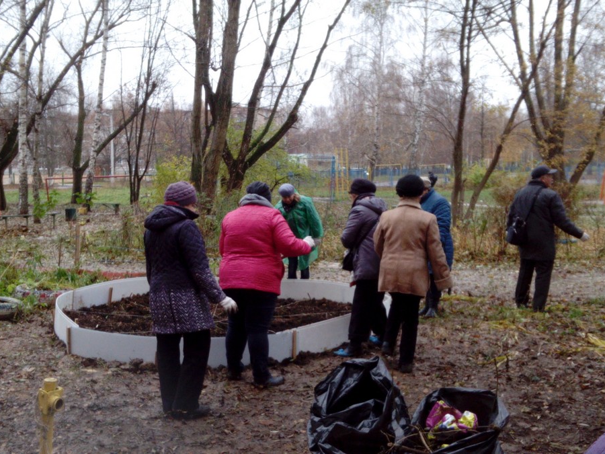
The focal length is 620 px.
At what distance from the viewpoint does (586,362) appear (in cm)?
504

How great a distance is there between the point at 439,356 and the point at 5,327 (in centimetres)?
435

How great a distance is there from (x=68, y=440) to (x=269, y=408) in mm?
1329

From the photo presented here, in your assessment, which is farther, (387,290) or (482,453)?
(387,290)

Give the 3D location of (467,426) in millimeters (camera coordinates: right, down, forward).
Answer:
(752, 913, 2875)

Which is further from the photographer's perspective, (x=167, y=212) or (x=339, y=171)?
(x=339, y=171)

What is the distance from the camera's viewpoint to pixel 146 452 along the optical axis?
361cm

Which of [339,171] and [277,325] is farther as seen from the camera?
[339,171]

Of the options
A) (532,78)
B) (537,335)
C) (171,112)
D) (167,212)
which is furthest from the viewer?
(171,112)

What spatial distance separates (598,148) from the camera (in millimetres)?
15046

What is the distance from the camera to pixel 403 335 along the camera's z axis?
16.1ft

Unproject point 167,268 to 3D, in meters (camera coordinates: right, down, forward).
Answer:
(-0.86, 0.26, 3.88)

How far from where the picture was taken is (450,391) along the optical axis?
3.17 meters

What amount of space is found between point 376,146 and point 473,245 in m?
22.2

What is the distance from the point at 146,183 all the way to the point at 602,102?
23.9 metres

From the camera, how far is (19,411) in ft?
13.6

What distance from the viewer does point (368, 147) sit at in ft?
136

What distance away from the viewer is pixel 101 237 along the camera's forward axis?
1100cm

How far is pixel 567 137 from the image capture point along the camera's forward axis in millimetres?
15532

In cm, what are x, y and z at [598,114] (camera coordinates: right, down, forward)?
(682, -259, 1468)

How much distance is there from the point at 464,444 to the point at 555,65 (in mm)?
14120

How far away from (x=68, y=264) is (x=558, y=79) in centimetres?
1164

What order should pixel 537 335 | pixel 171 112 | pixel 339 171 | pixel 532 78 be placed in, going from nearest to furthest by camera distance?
1. pixel 537 335
2. pixel 532 78
3. pixel 171 112
4. pixel 339 171
